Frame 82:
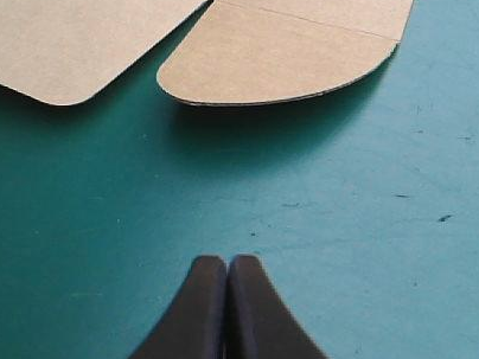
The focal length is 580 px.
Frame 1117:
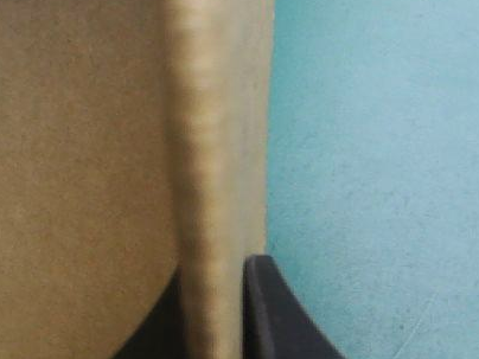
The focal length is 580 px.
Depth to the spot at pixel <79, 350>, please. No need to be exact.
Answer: 19 centimetres
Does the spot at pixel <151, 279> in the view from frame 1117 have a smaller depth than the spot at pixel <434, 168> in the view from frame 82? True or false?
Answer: True
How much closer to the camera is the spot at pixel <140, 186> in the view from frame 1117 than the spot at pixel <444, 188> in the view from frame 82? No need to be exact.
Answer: 8 centimetres
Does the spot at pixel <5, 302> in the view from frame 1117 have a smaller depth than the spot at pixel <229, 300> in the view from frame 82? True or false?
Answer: False
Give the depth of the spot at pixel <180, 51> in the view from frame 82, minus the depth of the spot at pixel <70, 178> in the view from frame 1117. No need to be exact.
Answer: 11 centimetres
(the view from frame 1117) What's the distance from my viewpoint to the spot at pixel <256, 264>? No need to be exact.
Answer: 11 centimetres
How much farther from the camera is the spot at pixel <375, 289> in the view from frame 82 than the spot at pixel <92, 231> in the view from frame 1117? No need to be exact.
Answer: 5 centimetres
